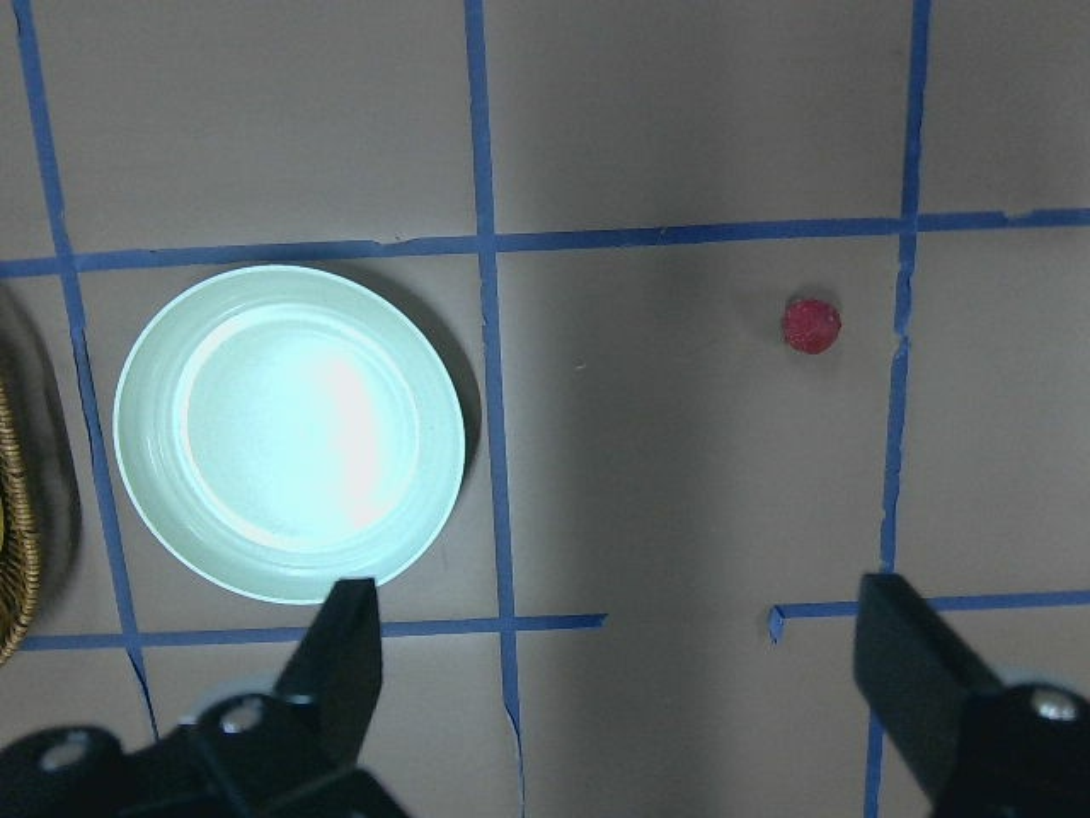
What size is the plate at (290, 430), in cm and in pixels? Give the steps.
True size ≈ 19.9 cm
Opposite edges: (114, 434), (464, 434)
Size in pixels = 464 - 114 = 350 px
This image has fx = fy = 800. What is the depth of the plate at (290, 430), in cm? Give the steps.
Distance from the camera = focal length · true size / size in pixels = 800 · 19.9 / 350 = 45.5 cm
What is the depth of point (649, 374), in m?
0.47
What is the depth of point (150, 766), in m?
0.10
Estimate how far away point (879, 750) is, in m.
0.53
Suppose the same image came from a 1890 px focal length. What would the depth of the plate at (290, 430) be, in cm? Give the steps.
Distance from the camera = focal length · true size / size in pixels = 1890 · 19.9 / 350 = 107.5 cm
